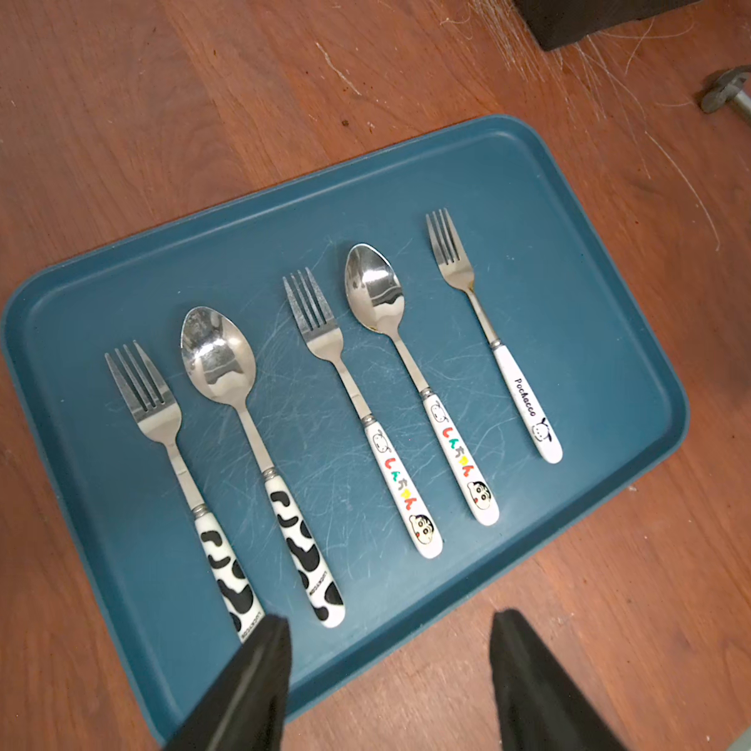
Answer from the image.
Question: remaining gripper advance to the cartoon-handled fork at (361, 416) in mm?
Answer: 157 mm more.

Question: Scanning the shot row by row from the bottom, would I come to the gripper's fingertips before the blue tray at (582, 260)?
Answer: Yes.

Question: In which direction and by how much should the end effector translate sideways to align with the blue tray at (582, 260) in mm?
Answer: Around 140 mm to the right.

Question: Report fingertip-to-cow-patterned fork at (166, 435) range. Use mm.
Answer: Close to 193 mm.

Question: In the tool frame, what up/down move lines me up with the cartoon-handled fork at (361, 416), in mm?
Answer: For the arm to point straight at the cartoon-handled fork at (361, 416), its up/down shift in the gripper's own frame is 47 mm down.

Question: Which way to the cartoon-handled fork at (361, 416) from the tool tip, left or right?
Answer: Looks like left.

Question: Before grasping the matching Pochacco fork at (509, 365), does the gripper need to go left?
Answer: no

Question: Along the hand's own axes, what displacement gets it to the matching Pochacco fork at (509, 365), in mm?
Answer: Go 74 mm to the right, 31 mm down and 192 mm forward.

